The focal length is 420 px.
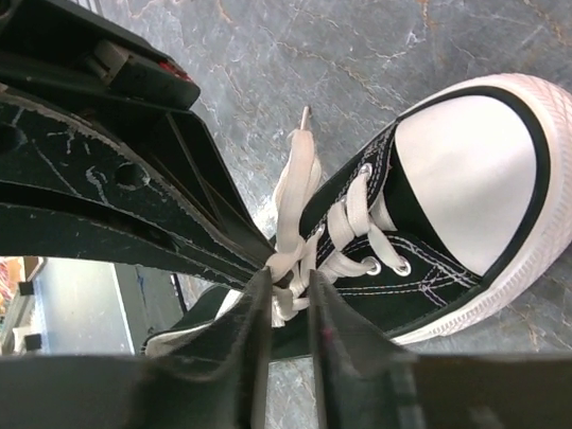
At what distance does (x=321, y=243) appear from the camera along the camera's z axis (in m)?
0.178

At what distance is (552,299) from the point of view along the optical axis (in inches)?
6.23

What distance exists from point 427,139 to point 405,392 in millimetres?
131

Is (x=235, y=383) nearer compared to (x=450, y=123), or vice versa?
(x=235, y=383)

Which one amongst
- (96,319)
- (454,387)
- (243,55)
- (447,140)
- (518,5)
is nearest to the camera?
(454,387)

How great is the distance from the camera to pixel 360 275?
7.38 inches

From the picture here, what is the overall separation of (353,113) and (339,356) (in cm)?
18.1

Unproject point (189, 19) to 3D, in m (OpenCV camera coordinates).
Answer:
(-0.086, -0.174, 0.374)

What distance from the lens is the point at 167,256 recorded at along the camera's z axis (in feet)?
0.452

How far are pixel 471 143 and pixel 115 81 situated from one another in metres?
0.117

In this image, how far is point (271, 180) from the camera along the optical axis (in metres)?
0.286

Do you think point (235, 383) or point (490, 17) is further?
point (490, 17)

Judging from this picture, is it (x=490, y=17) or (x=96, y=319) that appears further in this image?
(x=96, y=319)

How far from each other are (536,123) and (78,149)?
0.132 meters

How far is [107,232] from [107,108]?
0.118ft

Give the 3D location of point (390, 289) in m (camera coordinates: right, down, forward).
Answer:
(0.045, 0.033, 0.177)

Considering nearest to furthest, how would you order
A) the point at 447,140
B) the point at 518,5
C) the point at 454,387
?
the point at 454,387, the point at 447,140, the point at 518,5

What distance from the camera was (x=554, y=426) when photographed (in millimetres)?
30

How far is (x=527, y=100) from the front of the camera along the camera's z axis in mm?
131

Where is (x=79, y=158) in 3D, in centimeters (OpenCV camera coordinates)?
(-5.0, -1.4, 10.2)

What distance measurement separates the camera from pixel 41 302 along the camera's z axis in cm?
75.1

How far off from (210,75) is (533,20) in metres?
0.245

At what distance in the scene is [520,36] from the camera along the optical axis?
0.554ft
